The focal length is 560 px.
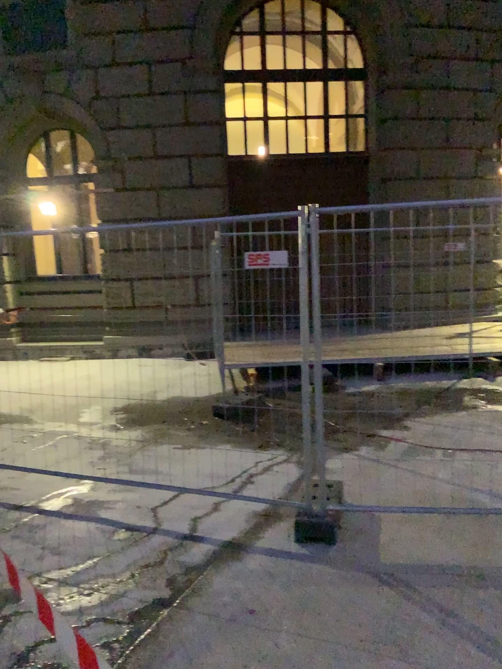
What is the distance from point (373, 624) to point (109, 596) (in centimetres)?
129

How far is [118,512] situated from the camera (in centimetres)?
373

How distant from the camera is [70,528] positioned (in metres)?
3.51

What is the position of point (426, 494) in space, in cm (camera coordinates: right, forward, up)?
(120, 378, -113)

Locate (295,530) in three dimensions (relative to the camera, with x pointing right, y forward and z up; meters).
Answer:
(0.28, 3.37, -1.23)

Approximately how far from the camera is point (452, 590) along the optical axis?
2.72 metres

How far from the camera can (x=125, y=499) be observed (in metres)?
3.93

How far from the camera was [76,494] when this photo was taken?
3.99 m

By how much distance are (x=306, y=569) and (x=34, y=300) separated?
104 inches

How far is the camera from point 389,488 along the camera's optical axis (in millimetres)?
3875

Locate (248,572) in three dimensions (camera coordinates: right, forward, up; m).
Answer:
(-0.01, 2.96, -1.31)

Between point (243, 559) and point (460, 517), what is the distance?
4.52ft

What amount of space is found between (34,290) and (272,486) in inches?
89.2

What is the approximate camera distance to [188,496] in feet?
13.0

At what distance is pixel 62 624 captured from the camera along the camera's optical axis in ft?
8.41

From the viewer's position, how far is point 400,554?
3070 mm
